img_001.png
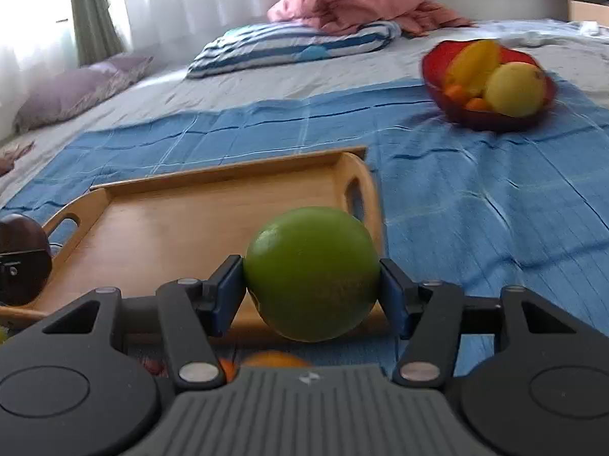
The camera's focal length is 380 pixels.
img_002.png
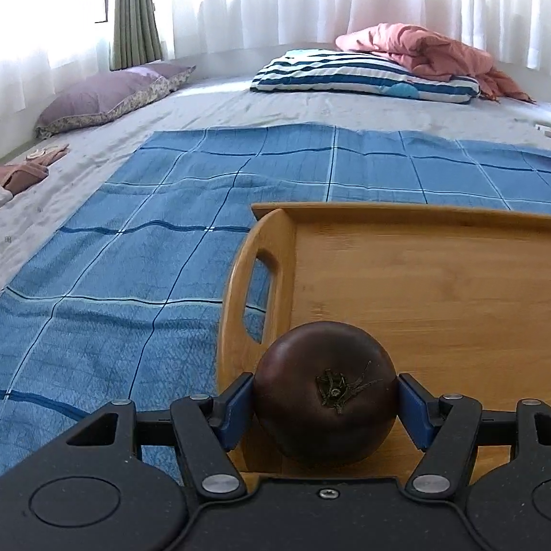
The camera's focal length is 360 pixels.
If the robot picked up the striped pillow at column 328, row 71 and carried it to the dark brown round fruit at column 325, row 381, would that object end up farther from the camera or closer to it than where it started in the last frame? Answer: closer
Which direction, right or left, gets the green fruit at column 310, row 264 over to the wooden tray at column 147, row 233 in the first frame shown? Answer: left
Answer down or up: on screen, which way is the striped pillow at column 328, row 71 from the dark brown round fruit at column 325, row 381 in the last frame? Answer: up
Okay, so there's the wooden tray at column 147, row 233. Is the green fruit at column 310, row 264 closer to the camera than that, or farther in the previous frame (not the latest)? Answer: closer
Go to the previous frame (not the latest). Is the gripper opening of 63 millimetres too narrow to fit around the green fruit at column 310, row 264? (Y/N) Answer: N
